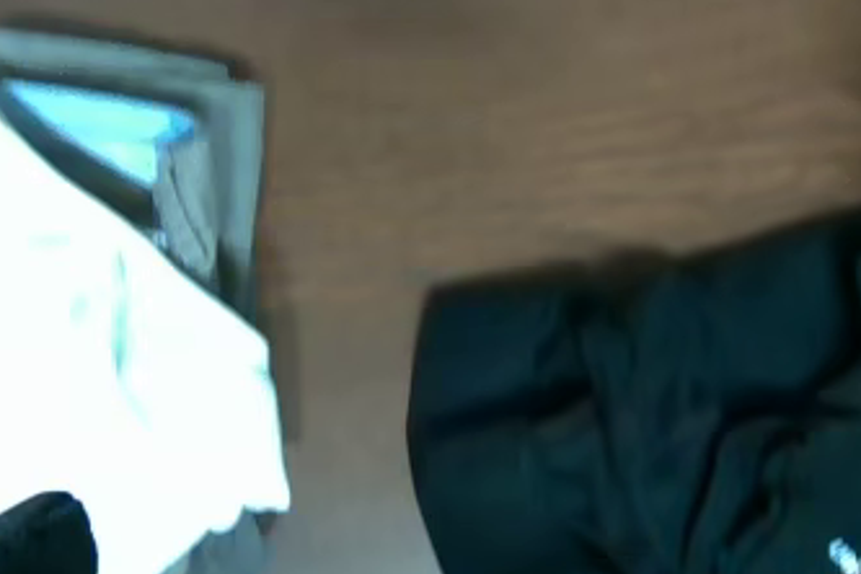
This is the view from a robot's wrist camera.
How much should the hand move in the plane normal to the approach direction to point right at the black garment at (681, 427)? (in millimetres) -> Right: 100 millimeters and down: 211 millimeters.
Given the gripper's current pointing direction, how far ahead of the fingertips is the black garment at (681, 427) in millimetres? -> 279 millimeters.
